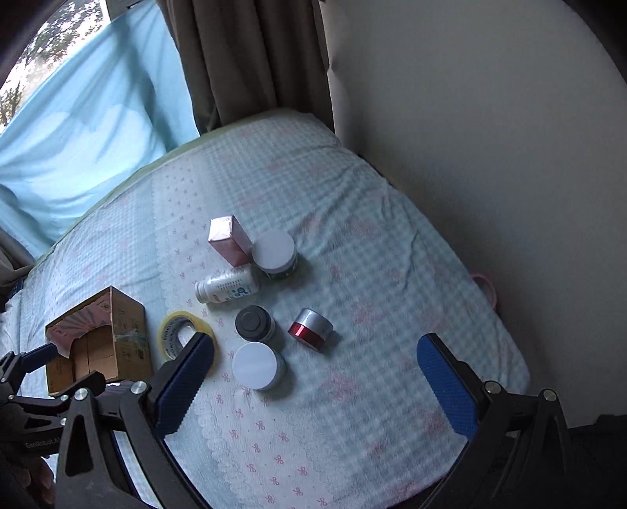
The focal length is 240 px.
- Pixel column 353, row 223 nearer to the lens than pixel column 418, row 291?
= no
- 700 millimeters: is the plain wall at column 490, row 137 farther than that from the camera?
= no
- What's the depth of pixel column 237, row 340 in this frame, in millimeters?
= 367
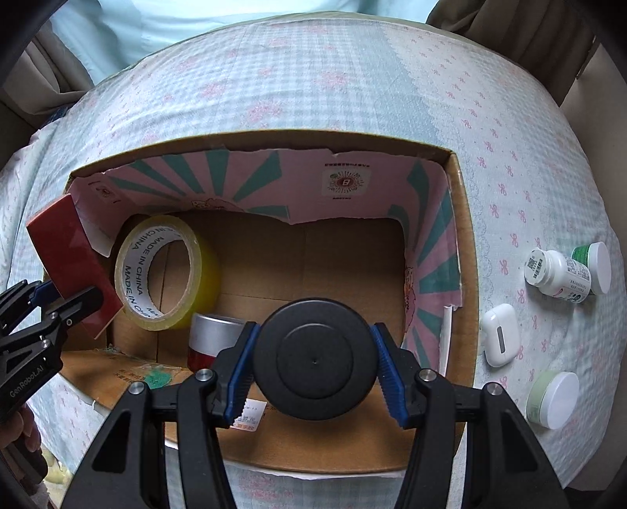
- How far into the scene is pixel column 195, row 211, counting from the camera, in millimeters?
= 209
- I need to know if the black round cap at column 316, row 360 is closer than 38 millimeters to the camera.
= no
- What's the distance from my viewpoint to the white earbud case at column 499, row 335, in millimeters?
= 166
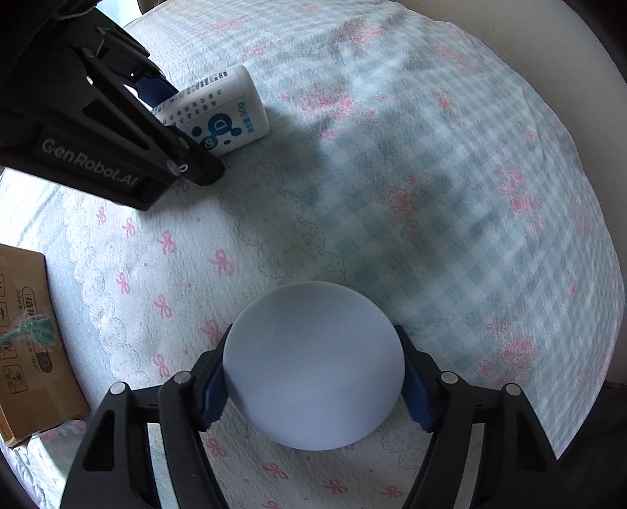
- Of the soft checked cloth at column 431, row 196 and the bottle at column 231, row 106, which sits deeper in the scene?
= soft checked cloth
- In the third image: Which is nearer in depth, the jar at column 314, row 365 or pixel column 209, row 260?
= jar at column 314, row 365
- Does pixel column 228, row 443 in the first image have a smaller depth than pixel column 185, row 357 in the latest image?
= no
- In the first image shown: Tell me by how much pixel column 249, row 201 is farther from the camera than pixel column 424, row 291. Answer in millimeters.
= 125
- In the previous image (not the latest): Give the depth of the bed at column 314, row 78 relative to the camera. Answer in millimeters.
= 244
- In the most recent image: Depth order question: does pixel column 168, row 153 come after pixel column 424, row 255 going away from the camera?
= no
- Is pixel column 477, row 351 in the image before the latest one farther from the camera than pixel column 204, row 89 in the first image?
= no
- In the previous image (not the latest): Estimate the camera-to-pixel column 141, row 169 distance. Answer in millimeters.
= 135
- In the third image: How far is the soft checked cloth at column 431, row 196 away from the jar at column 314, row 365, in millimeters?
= 110
